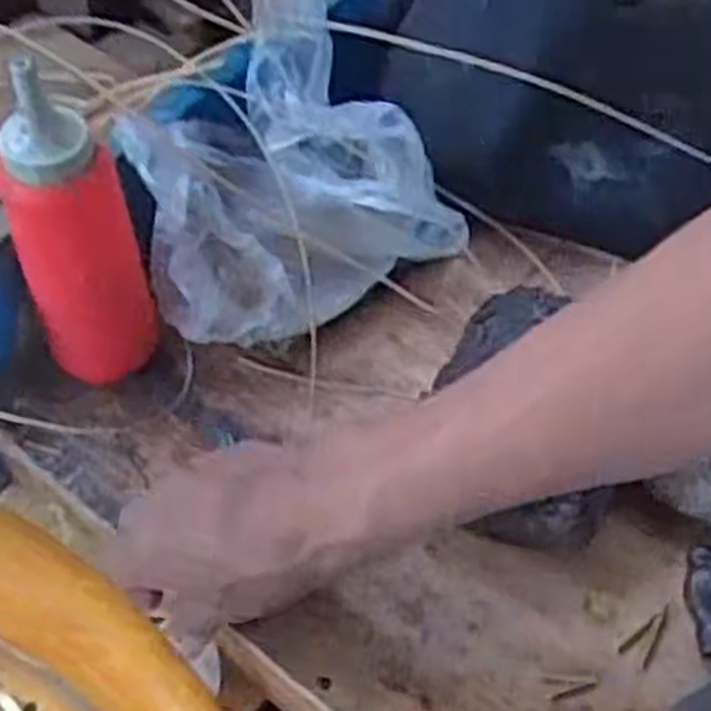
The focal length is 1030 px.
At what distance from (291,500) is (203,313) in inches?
6.59

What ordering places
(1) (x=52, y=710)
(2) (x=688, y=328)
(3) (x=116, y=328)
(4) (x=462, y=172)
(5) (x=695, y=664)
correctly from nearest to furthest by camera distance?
(1) (x=52, y=710) < (2) (x=688, y=328) < (5) (x=695, y=664) < (3) (x=116, y=328) < (4) (x=462, y=172)

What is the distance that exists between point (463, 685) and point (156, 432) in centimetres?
20.1

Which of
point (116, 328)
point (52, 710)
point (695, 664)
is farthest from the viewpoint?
point (116, 328)

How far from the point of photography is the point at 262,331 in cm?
53.6

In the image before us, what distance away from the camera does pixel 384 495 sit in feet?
1.22

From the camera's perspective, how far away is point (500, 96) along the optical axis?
531 mm

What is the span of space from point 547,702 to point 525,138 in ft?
0.94

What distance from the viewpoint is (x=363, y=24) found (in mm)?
548

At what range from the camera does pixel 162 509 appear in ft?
1.35

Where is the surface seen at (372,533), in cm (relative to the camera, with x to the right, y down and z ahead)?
(0.6, 6.6, 37.6)

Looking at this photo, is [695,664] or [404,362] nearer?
[695,664]

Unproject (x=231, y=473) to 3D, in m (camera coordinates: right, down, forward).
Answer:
(-0.050, 0.048, 0.415)

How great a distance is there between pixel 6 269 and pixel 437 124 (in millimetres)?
229

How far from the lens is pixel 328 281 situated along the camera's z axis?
0.54 metres

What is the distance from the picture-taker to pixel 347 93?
56.3cm

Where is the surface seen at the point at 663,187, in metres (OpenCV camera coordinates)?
(0.165, -0.090, 0.557)

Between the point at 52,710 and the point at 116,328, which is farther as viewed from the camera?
the point at 116,328

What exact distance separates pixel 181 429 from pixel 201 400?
0.02 m

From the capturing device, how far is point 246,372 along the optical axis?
0.56m

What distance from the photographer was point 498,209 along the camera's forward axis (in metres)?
0.60

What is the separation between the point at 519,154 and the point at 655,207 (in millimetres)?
82

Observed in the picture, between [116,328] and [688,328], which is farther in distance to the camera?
[116,328]
